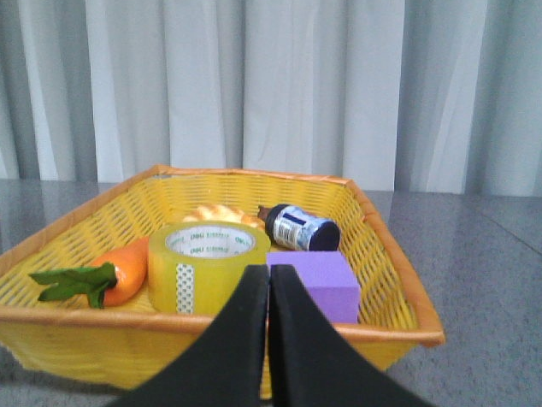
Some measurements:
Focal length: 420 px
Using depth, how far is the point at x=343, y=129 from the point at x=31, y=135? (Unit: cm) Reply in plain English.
roughly 57.0 cm
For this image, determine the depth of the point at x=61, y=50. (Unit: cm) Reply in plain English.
Roughly 71.5 cm.
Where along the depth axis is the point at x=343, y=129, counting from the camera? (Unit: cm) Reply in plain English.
Estimated at 75.7 cm.
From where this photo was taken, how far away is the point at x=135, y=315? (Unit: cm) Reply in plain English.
Approximately 23.0 cm.
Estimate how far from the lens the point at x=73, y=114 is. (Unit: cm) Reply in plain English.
It's about 75.7 cm away.
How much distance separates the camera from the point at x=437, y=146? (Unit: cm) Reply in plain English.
Depth: 74.4 cm.
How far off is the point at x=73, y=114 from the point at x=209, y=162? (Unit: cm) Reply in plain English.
Just about 26.0 cm.
